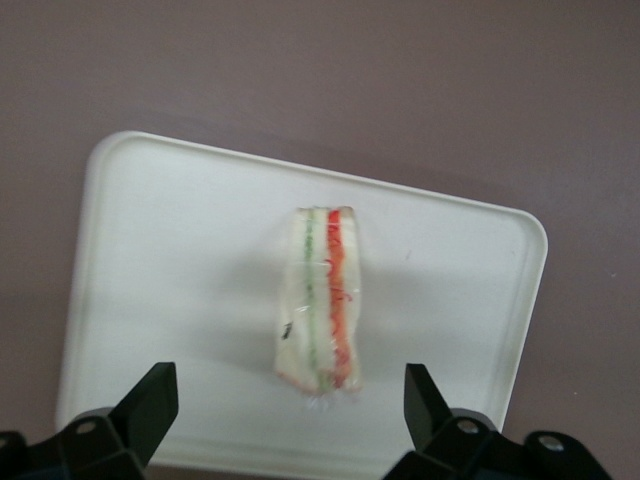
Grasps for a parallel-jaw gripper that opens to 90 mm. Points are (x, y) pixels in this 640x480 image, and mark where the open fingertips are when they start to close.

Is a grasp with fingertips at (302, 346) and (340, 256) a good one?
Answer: No

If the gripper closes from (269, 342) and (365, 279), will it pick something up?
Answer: Yes

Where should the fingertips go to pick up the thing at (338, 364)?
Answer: [[268, 302], [366, 299]]

